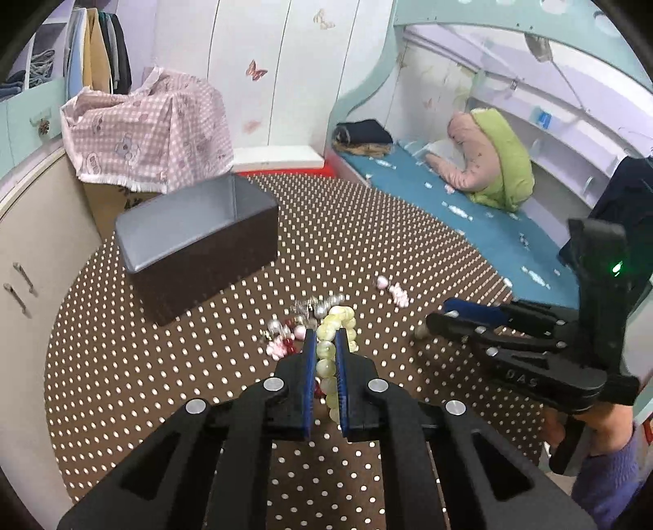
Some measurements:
- How far away does the point at x=188, y=334 sit from the point where this was shot?
- Approximately 7 inches
- How far away does the point at x=405, y=126 sit from the point where this was shot?
- Approximately 62 inches
- How far away does the point at x=298, y=105 sit from the point where this was shot?
- Approximately 51 inches
